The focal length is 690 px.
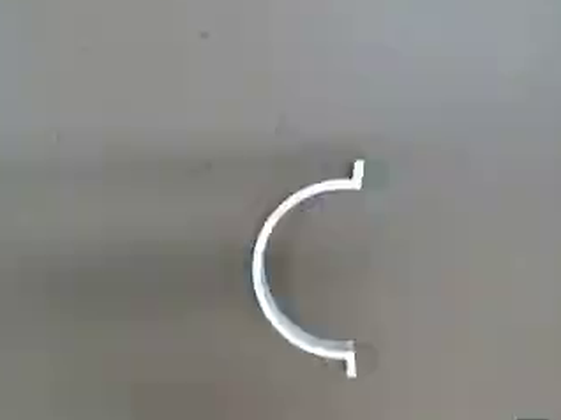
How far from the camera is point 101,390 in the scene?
66.0 cm

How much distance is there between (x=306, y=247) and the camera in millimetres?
614

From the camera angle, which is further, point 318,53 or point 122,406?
point 122,406

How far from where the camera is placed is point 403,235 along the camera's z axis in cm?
60.2

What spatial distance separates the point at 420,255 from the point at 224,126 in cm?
20.7

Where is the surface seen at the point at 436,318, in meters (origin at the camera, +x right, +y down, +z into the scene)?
(0.143, 0.099, 0.614)

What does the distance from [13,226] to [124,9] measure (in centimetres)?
21.7

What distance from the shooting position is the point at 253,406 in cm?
64.8

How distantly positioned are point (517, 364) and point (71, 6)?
0.506 metres

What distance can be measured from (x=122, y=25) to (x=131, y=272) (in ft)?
0.712

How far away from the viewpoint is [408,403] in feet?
2.074

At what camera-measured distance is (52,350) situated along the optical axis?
0.656 m

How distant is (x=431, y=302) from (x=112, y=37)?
0.363 m

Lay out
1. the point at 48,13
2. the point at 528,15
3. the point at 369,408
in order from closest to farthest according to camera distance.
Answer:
1. the point at 528,15
2. the point at 48,13
3. the point at 369,408

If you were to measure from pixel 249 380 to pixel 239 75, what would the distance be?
10.95 inches

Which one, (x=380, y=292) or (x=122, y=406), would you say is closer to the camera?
(x=380, y=292)

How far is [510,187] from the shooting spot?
1.917 feet

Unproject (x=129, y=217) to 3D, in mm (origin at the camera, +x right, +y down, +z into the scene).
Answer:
(-132, 7, 625)

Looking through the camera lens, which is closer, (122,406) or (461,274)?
(461,274)

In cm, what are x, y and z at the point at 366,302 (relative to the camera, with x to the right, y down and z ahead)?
(7.8, 8.4, 61.7)

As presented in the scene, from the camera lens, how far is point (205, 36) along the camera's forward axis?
58.8cm

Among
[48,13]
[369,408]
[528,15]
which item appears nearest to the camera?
[528,15]

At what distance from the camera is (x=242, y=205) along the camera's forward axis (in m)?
0.612
